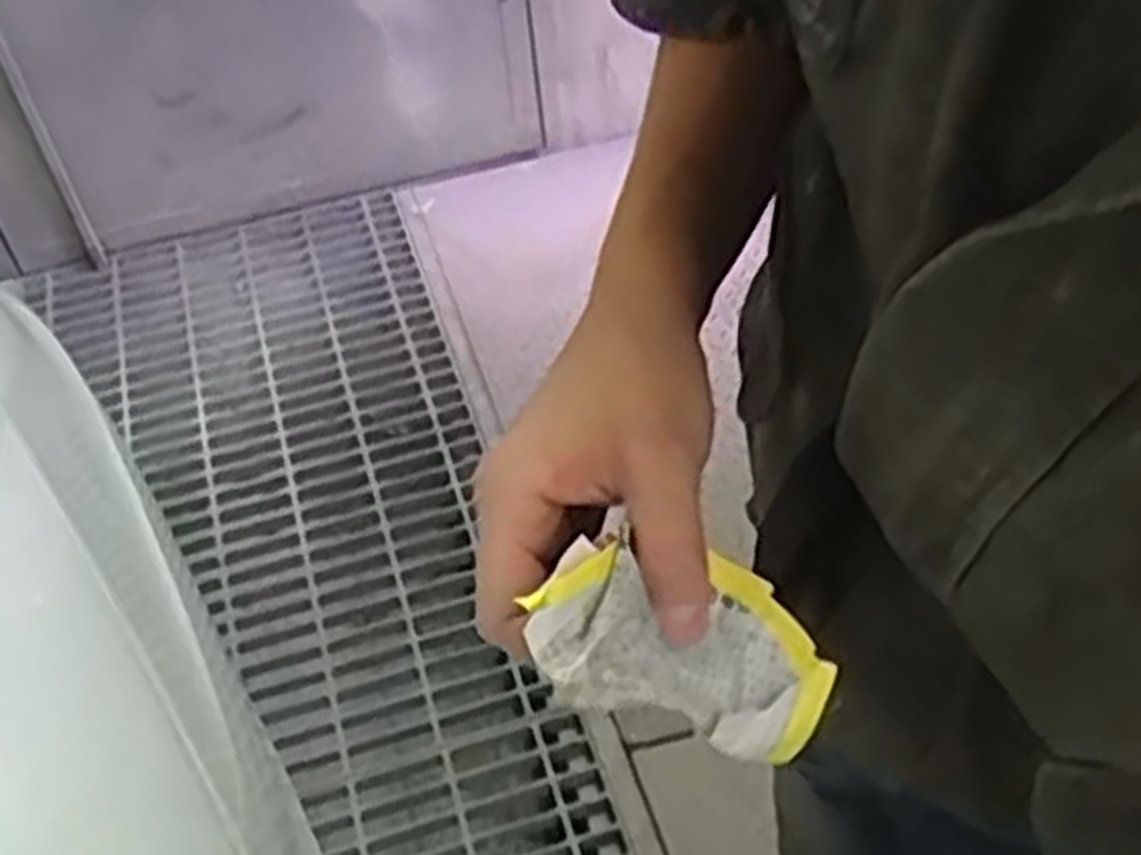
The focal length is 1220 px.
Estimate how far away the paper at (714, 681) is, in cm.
36.7
